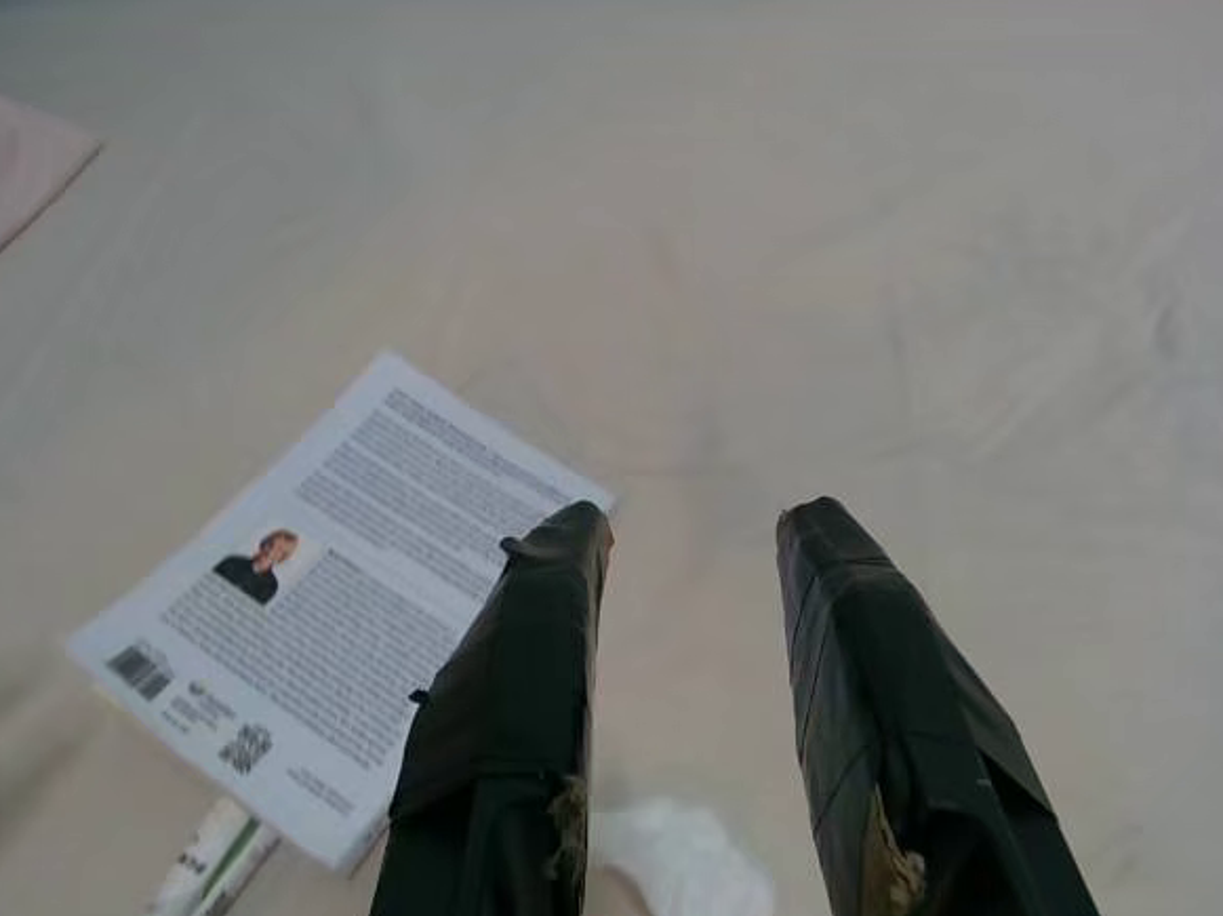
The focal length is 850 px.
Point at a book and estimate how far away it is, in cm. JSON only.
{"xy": [342, 599], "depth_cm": 36.5}
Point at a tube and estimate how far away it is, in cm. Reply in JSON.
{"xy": [201, 868], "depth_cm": 31.5}
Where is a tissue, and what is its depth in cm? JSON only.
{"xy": [678, 868], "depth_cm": 30.5}
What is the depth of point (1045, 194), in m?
0.556
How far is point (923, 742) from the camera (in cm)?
6.4
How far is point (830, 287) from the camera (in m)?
0.509
